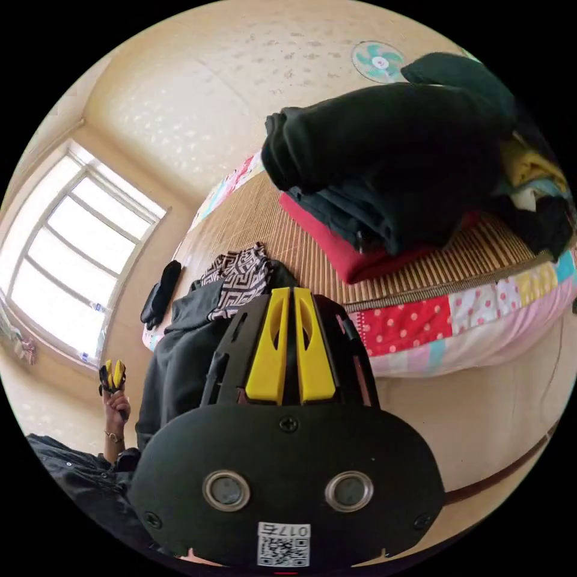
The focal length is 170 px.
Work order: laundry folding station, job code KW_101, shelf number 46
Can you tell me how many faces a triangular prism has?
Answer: Five faces
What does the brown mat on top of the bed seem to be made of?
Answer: It looks like it's made of thin bamboo or wooden slats.
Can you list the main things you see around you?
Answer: Bed, clothes, window, fan, a person's hand, grippers
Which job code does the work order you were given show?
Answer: KW_101
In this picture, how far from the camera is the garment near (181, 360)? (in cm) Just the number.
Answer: 25.2
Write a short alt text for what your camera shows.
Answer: A fisheye view of a black and yellow gripper reaching toward clothes on a bed in a bright room.
